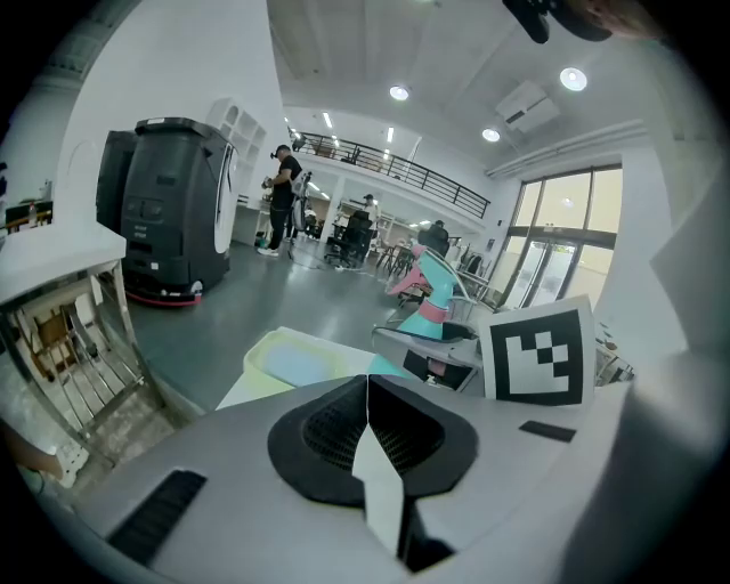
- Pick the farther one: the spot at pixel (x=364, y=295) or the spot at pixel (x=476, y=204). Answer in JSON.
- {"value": "spot at pixel (x=476, y=204)"}
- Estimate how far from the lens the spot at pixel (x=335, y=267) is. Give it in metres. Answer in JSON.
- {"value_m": 2.83}
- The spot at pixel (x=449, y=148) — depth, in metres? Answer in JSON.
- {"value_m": 4.65}
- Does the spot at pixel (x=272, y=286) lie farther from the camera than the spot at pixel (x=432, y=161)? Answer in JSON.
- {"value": false}
